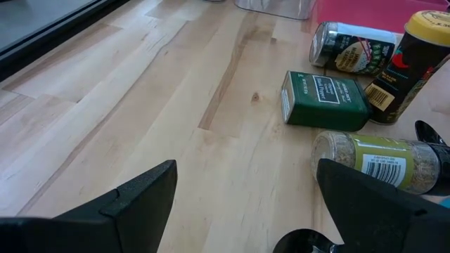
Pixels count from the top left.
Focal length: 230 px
Input: Suppose a radar at the camera lens pinged once. Would the echo off the herb shaker @ (x=352, y=48) arrive after the echo off the herb jar @ (x=408, y=164)?
Output: yes
Input: Would the herb shaker @ (x=352, y=48) need a longer hook than the herb jar @ (x=408, y=164) to pull it in to the camera?
Output: yes
Input: Sorting the herb jar @ (x=408, y=164) and the herb shaker @ (x=352, y=48) by pixel row counted from the top, largest first, which ends up first in the list: the herb jar @ (x=408, y=164) or the herb shaker @ (x=352, y=48)?
Output: the herb jar
